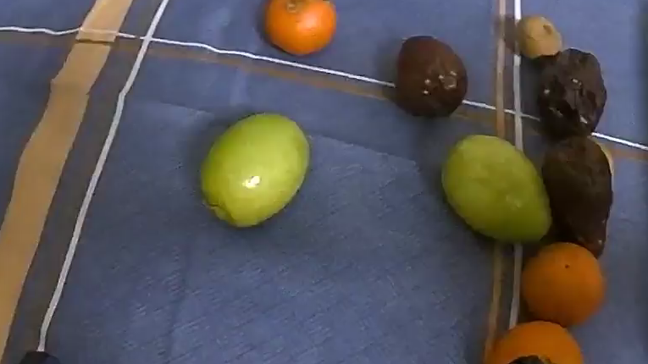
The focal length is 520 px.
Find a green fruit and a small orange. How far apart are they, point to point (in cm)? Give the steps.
Green fruit: pixel (257, 162), depth ≈ 20.3 cm
Small orange: pixel (299, 18), depth ≈ 23.8 cm
Gap in the image plane ≈ 7.5 cm
Depth gap = 23.8 − 20.3 = 3.5 cm
Total distance = √(gap in the image plane² + depth gap²) = √(7.5² + 3.5²) = 8.3 cm
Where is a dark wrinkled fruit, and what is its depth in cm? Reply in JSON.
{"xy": [430, 74], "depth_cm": 21.9}
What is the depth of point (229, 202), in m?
0.202
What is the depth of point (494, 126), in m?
0.233
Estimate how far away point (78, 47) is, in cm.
27.3
